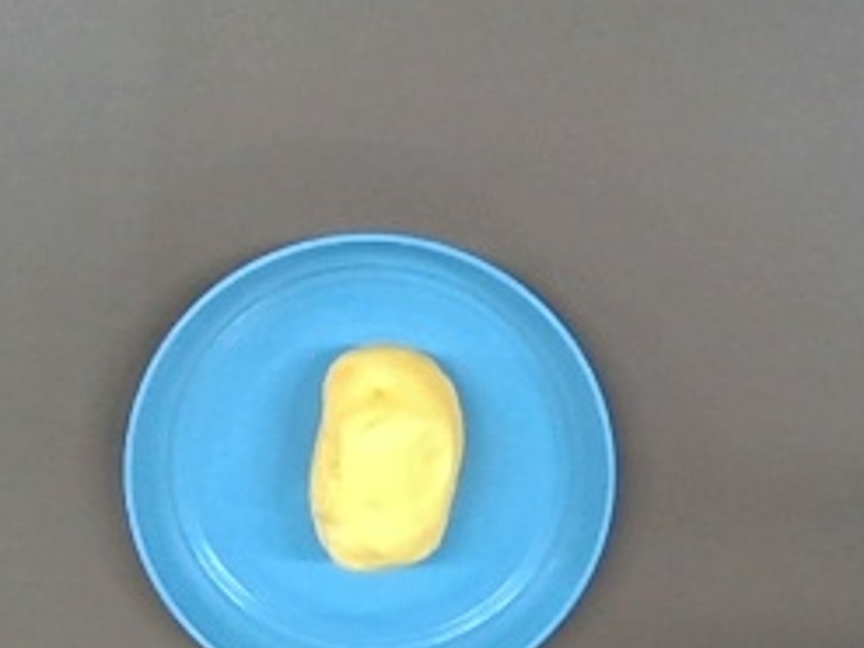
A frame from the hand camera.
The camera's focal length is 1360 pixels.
Is the potato or the plate at (222, 429) longer in real life?
Answer: plate
In the photo, is the potato further right or further left than the plate at (222, 429)?
Answer: right
